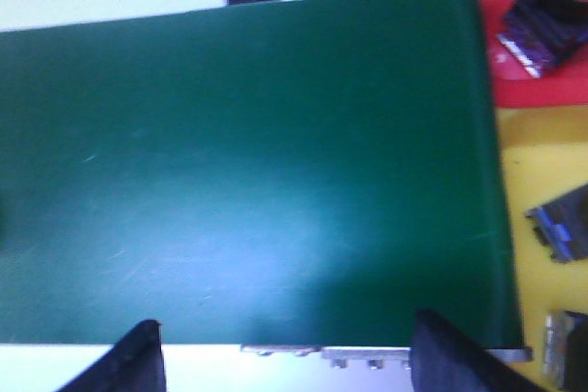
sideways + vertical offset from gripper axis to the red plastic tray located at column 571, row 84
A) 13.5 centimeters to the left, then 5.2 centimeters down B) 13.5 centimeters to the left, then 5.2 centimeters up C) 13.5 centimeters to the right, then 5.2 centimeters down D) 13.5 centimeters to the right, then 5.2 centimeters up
D
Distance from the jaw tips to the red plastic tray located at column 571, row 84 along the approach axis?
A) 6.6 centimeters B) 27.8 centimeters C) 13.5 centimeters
C
